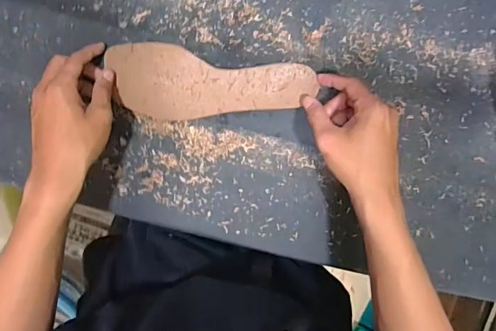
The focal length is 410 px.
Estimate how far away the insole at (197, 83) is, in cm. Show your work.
Opposite edges: (115, 83), (319, 83)
Real size ~ 23.3 cm
Size in pixels = 319 - 115 = 204 px
Distance from the camera = focal length * real size / size in pixels = 410 * 23.3 / 204 = 46.8 cm
